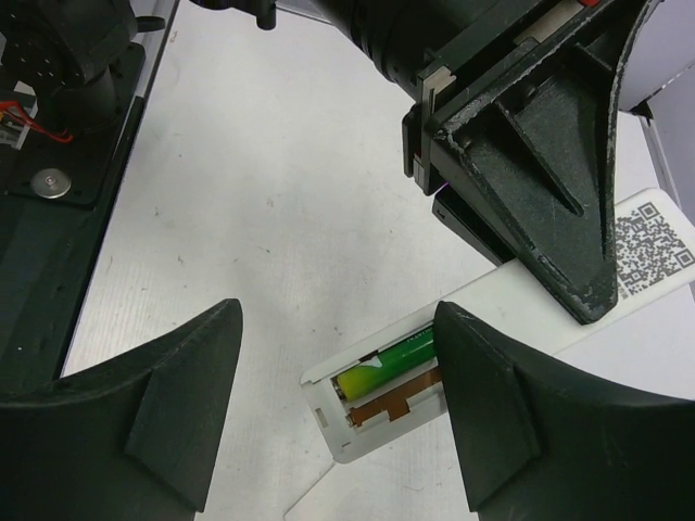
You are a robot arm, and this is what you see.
Depth-wise, the spot at pixel (374,170) or the QR label at (652,253): which comes first?
The QR label at (652,253)
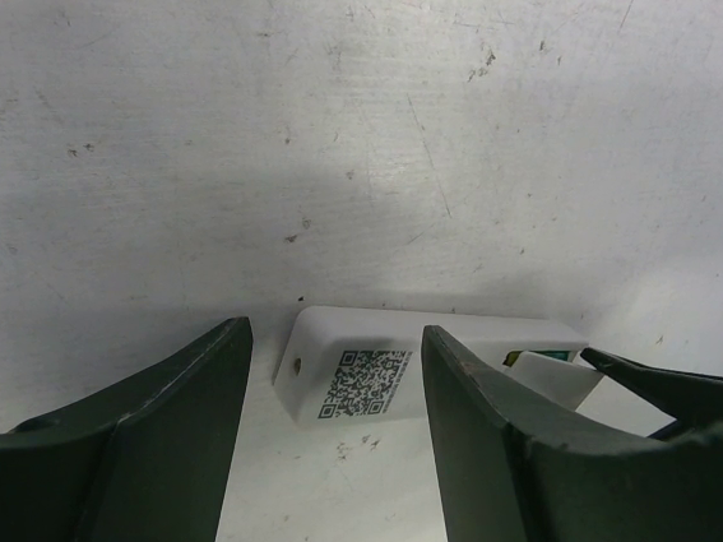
Depth-wise, the spot at pixel (560,114) or the slim white remote control at (372,376): which comes first?
The slim white remote control at (372,376)
